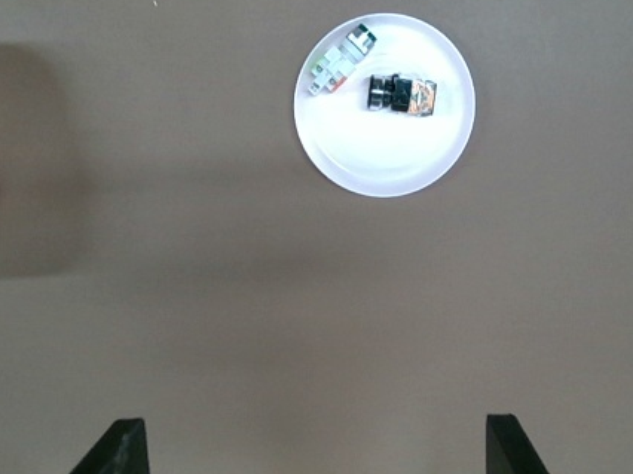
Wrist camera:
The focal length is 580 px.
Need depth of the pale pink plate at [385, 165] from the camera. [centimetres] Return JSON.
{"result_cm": 60.8}
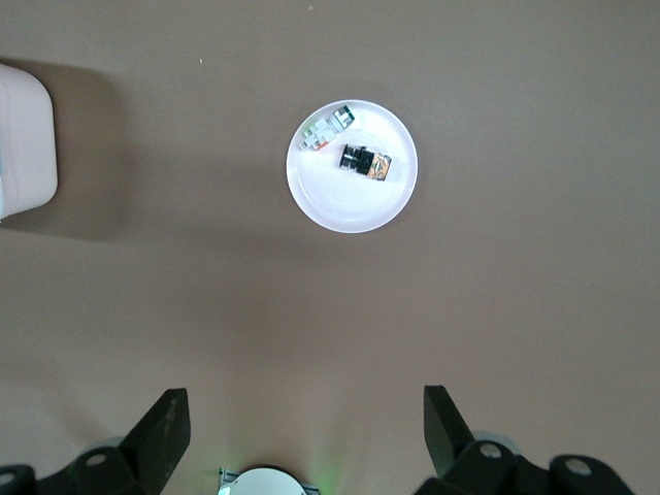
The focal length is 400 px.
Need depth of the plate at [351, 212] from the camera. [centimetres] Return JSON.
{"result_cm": 59.1}
